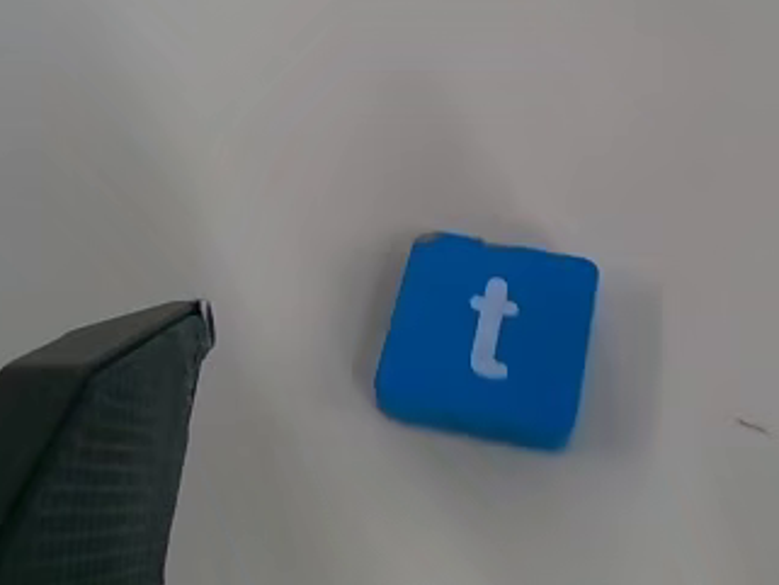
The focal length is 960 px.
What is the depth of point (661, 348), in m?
0.165
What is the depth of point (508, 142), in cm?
18.7
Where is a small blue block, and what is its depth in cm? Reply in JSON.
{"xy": [493, 319], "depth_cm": 15.8}
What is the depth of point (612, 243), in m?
0.175
